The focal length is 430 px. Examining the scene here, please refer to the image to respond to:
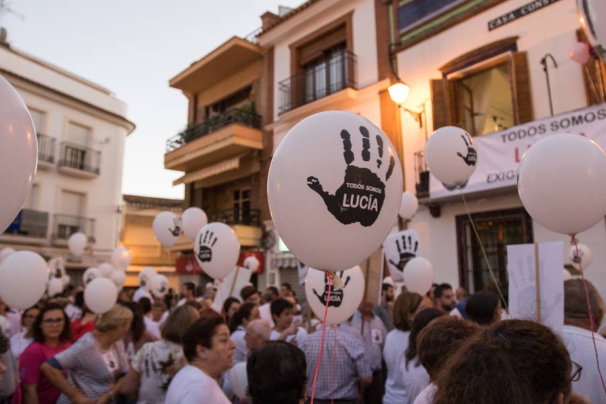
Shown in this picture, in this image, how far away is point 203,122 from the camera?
1523cm

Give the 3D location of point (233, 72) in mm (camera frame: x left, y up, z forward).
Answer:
(2528, 4702, 15727)

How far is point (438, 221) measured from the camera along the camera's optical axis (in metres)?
9.51

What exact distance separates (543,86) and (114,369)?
846 cm

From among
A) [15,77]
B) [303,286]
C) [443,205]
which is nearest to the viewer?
[443,205]

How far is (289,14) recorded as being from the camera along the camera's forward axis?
43.4 feet

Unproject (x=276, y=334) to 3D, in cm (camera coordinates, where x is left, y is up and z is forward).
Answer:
(25, -126, 413)

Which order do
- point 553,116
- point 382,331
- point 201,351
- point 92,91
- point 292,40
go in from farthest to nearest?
point 92,91, point 292,40, point 553,116, point 382,331, point 201,351

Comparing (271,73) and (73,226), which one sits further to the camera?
(73,226)

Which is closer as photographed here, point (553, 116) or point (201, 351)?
point (201, 351)

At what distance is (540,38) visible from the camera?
8.25 metres

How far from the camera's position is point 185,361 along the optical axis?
305 cm

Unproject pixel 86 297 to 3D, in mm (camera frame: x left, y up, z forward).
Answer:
(2282, -1012, 4570)

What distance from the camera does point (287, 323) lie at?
166 inches

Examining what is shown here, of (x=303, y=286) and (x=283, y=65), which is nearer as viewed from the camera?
(x=303, y=286)

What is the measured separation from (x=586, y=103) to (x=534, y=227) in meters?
2.35

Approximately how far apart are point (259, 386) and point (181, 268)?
47.2 ft

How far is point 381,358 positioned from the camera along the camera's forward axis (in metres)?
4.49

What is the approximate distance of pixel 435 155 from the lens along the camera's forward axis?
403 cm

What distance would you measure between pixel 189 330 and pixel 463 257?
758cm

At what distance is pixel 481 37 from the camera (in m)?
9.16

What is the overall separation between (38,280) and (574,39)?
356 inches

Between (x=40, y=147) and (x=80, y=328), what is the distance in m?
16.0
